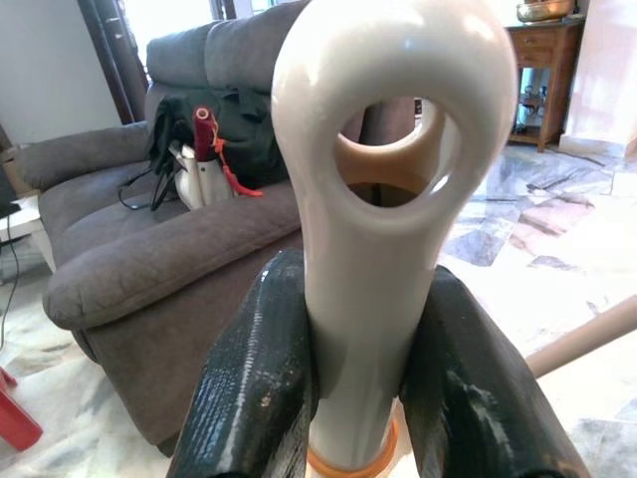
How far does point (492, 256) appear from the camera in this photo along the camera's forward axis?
1.424 meters

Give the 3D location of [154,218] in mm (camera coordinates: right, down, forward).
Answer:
(-427, -45, 1041)

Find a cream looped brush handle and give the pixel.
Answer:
(383, 199)

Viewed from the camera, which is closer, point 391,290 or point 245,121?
point 391,290

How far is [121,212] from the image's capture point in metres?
1.123

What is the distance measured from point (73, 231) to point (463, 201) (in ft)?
4.159

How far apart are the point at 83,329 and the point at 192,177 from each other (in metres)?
0.434

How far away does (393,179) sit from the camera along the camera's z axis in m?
0.065

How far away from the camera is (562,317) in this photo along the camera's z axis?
1.131m

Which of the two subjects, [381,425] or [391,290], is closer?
[391,290]

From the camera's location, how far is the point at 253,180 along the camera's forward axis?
3.015 ft

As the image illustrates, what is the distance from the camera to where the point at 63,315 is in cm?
65.5

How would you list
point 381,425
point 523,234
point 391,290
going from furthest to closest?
point 523,234 > point 381,425 > point 391,290

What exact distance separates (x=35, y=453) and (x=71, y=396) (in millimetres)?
160

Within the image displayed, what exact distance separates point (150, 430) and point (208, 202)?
50.4cm

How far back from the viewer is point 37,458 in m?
0.963

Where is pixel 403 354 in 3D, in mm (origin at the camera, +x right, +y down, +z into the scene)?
(15, 21, 71)

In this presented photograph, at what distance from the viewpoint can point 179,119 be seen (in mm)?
1010
